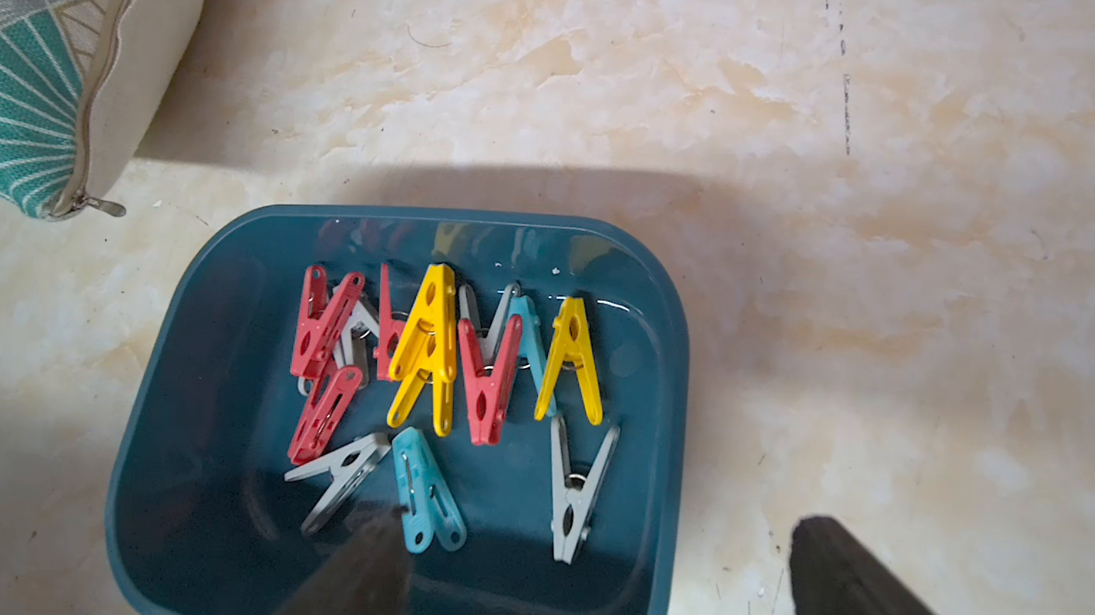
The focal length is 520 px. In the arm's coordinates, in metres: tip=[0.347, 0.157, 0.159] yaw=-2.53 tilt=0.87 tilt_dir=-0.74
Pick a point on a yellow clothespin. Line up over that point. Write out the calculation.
Yellow clothespin: at (573, 339)
Going straight down, the gripper lands at: (652, 533)
Offset right in the picture ~ -0.041 m
Offset up in the picture ~ 0.073 m
Picture right, in the arm's axes = (cos(yaw), sin(yaw)) = (cos(-2.53), sin(-2.53)) = (-0.819, -0.574)
Picture up, in the arm's axes = (-sin(yaw), cos(yaw)) = (0.574, -0.819)
Move = offset right * picture right + offset up * picture up = -0.041 * (-0.819, -0.574) + 0.073 * (0.574, -0.819) = (0.075, -0.036) m
Target = tip + move = (0.347, 0.157) + (0.075, -0.036) = (0.422, 0.121) m
Distance to move = sqrt(0.075**2 + (-0.036)**2) = 0.083 m
Lined up to begin with (within 0.02 m)? 0.083 >= 0.02, so no
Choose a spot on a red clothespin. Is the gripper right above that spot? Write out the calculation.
Red clothespin: at (334, 391)
Going straight down, the gripper lands at: (652, 533)
Offset right in the picture ~ -0.167 m
Offset up in the picture ~ 0.053 m
Picture right, in the arm's axes = (cos(yaw), sin(yaw)) = (cos(-2.53), sin(-2.53)) = (-0.819, -0.574)
Picture up, in the arm's axes = (-sin(yaw), cos(yaw)) = (0.574, -0.819)
Move = offset right * picture right + offset up * picture up = -0.167 * (-0.819, -0.574) + 0.053 * (0.574, -0.819) = (0.167, 0.052) m
Target = tip + move = (0.347, 0.157) + (0.167, 0.052) = (0.514, 0.209) m
Distance to move = sqrt(0.167**2 + 0.052**2) = 0.175 m
Lined up (within 0.02 m)? 0.175 >= 0.02, so no
